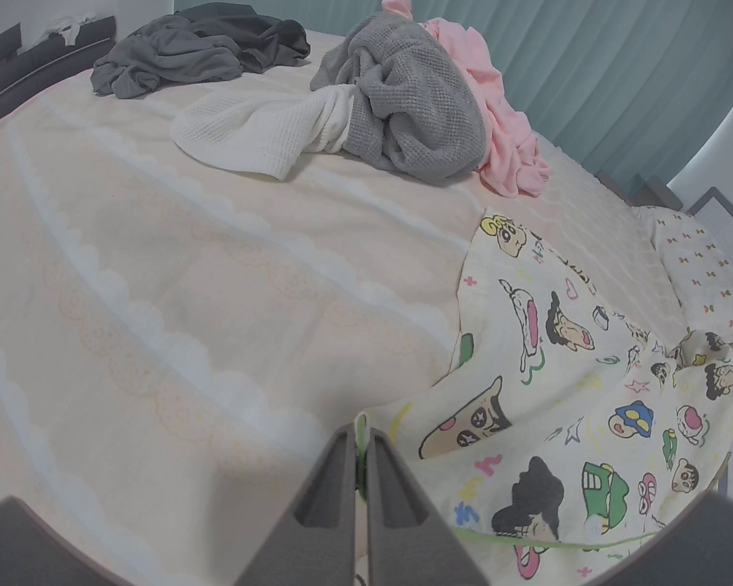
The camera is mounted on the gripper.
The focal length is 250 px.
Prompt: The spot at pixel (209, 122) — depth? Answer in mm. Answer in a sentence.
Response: The depth of the spot at pixel (209, 122) is 148 mm.

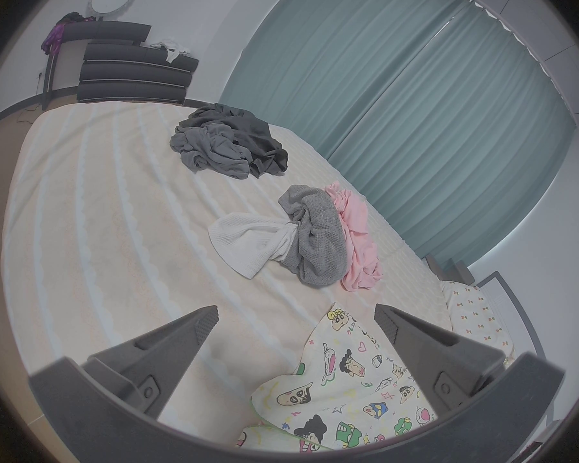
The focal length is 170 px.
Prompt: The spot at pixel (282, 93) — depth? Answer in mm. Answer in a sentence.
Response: The depth of the spot at pixel (282, 93) is 1377 mm.

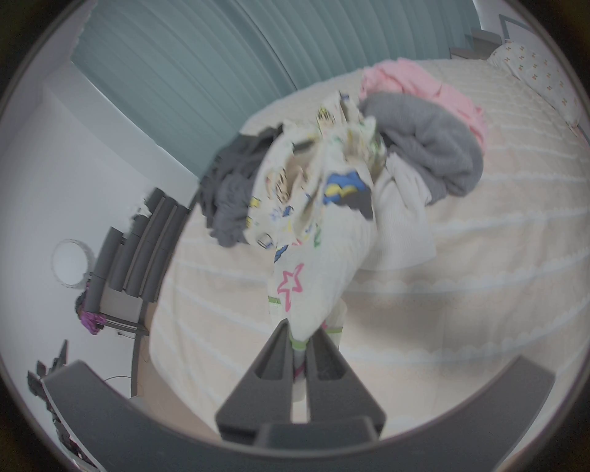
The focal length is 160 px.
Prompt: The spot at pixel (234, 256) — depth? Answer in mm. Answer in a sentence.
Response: The depth of the spot at pixel (234, 256) is 325 mm.

